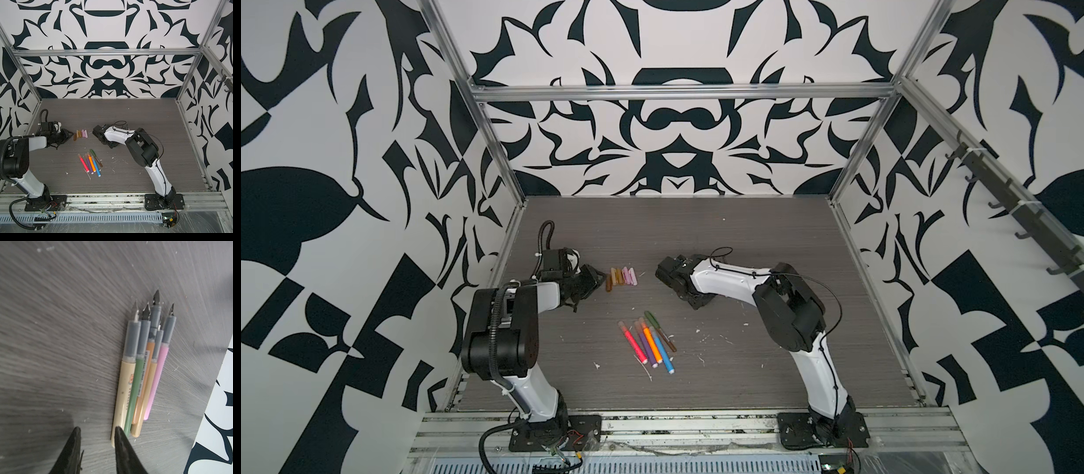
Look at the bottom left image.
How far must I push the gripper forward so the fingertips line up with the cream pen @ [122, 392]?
2.7 centimeters ahead.

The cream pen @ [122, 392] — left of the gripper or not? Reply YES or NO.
NO

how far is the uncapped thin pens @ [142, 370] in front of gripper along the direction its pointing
Still 4.0 centimeters.

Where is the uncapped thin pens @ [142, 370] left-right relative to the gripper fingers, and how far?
That's 4.1 centimeters to the right.

